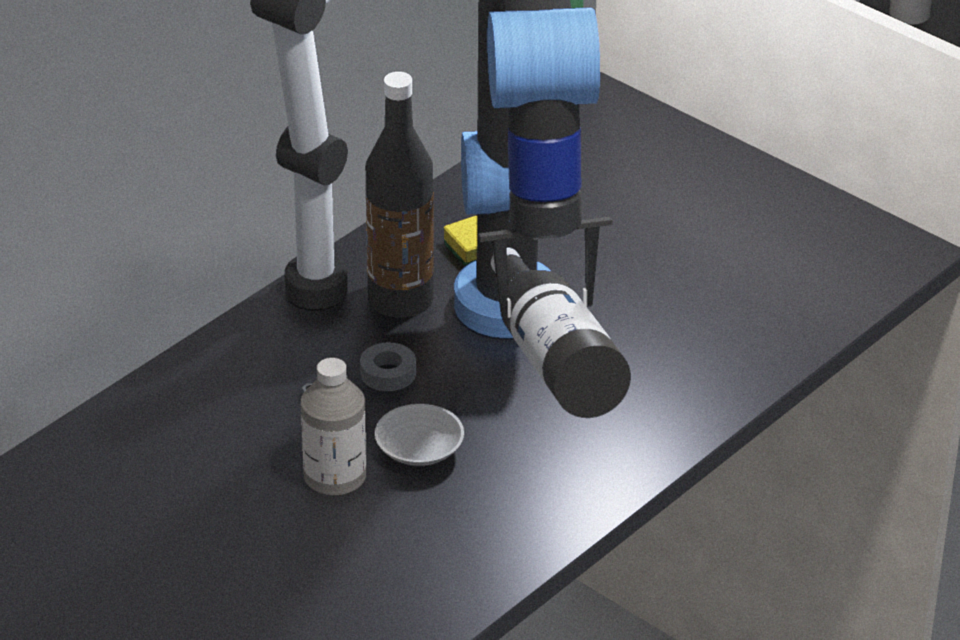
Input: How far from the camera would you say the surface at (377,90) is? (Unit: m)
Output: 5.37
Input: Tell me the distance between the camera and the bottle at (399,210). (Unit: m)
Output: 3.31
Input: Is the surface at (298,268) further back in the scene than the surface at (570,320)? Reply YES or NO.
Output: YES
